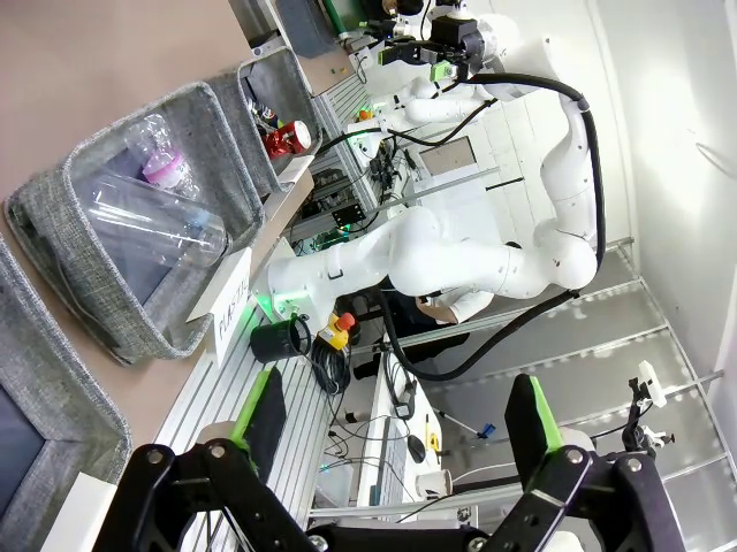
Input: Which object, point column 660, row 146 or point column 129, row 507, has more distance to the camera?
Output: point column 660, row 146
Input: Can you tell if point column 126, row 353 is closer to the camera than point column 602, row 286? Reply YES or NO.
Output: YES
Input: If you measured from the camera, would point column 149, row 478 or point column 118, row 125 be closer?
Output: point column 149, row 478
